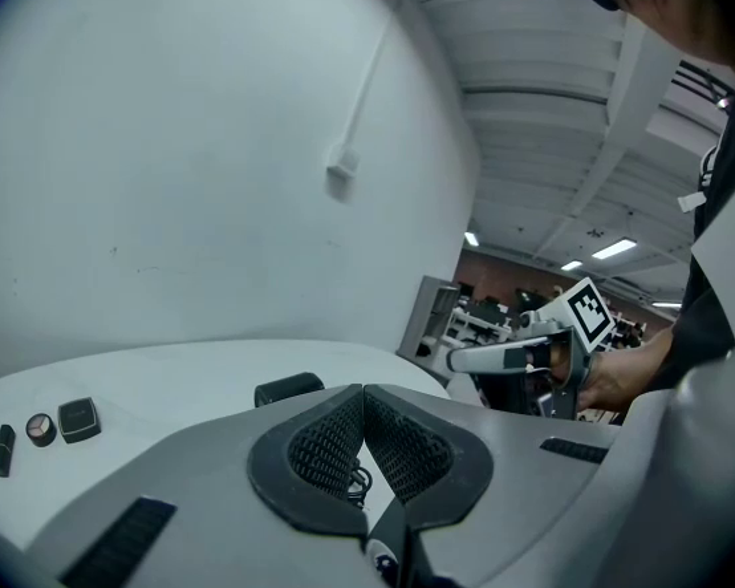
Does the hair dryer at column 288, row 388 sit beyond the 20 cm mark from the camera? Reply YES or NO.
YES.
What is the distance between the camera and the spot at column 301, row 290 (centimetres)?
64
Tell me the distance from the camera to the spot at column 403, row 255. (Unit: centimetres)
111
